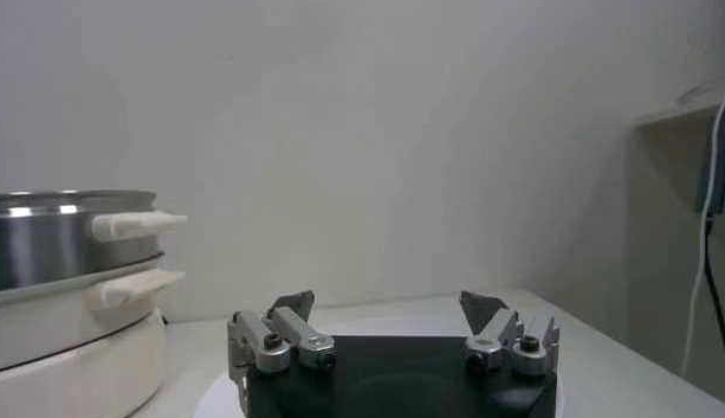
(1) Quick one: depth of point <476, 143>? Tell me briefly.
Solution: Depth: 70.2 cm.
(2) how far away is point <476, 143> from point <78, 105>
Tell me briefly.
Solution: Around 71.5 cm, point to point.
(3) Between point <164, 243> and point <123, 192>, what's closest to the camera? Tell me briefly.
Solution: Closer: point <123, 192>
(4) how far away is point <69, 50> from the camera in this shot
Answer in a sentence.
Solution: The depth is 68.6 cm.
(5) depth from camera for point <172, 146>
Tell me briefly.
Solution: Depth: 69.5 cm.
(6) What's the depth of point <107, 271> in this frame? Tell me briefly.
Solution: Close to 35.0 cm.
